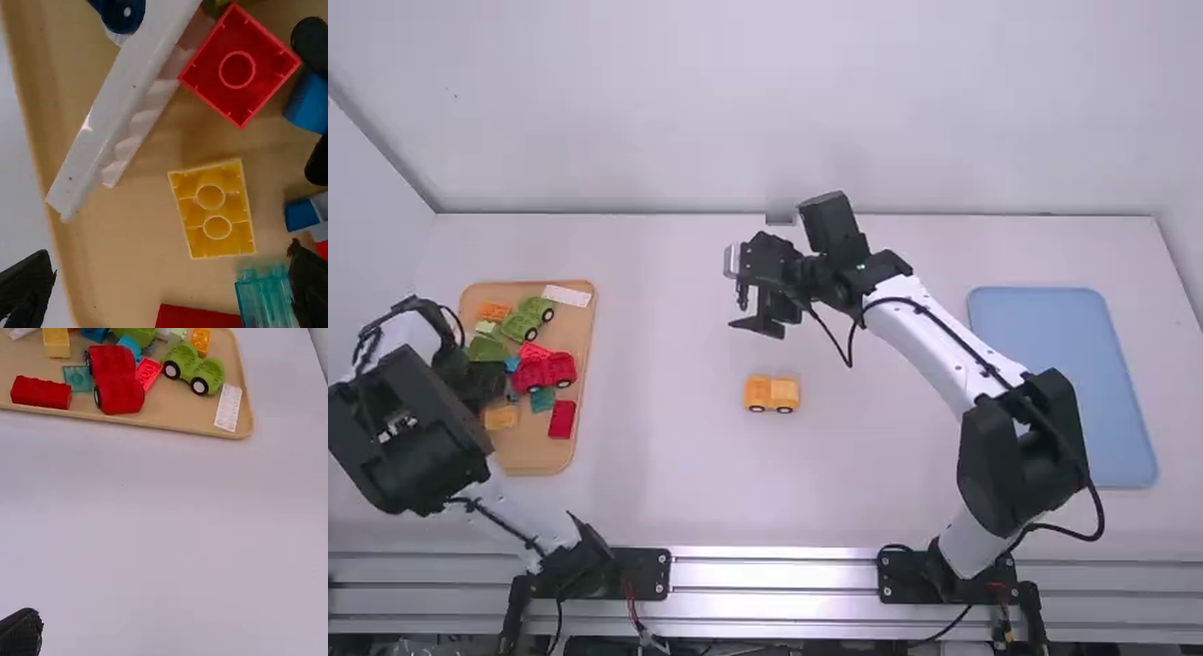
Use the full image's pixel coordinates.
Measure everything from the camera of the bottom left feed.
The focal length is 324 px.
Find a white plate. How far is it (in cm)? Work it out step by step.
Pixel: (228, 408)
Edge pixels: (218, 405), (238, 409)
Size in the image = sqrt((238 - 218)^2 + (409 - 405)^2) = 20 px
True size ≈ 3.1 cm
Distance = focal length * true size / size in the image = 324 * 3.1 / 20 = 50.2 cm
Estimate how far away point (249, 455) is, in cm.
45.7
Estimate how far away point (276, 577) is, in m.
0.37
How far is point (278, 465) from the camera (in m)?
0.46
